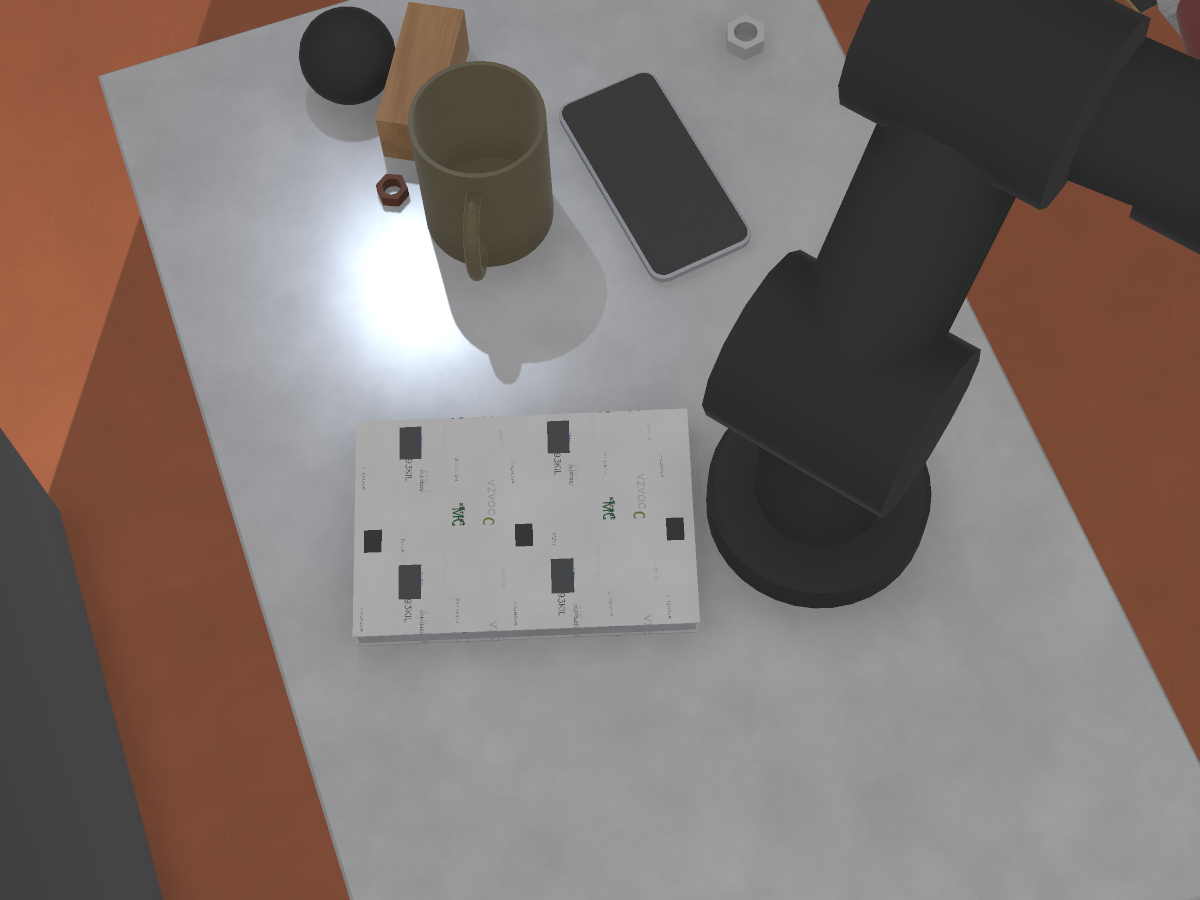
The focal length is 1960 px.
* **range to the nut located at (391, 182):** 1.34 m
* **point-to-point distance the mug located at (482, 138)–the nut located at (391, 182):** 0.07 m
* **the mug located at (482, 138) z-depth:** 1.33 m
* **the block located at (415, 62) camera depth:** 1.33 m
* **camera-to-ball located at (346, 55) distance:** 1.32 m
